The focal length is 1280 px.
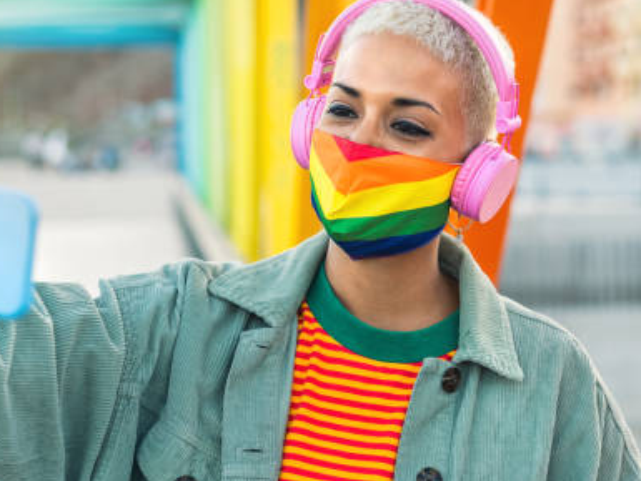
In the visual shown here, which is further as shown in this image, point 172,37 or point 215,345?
point 172,37

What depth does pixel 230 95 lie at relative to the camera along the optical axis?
14.8 metres

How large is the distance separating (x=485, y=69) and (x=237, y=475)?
2.25 feet

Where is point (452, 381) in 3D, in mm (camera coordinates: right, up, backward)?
(188, -202, -1835)

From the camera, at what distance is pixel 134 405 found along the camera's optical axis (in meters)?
1.86

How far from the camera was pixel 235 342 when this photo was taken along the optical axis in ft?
6.21

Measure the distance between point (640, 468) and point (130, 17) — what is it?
950 inches

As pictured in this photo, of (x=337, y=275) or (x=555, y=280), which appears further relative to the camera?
(x=555, y=280)

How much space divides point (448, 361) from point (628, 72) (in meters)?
74.6

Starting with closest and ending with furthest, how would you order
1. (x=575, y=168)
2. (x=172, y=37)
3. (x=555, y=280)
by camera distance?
(x=555, y=280)
(x=575, y=168)
(x=172, y=37)

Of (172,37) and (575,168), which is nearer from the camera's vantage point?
(575,168)

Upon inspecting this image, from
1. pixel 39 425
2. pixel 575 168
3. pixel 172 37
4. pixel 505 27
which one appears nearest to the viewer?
pixel 39 425

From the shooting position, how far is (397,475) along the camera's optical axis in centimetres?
179

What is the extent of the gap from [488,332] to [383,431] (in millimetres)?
213

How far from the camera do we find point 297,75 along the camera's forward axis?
857 centimetres

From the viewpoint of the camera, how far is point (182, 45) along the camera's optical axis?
31183 millimetres

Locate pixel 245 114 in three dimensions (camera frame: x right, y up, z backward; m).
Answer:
(-0.69, 1.16, -11.80)

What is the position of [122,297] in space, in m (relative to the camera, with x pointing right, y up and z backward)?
(-0.29, -0.08, -1.87)

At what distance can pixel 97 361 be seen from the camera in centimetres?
182

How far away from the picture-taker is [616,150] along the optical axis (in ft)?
105

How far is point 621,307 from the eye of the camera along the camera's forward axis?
15.5m

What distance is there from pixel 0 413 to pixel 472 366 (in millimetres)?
659

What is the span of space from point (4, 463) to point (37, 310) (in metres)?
0.22
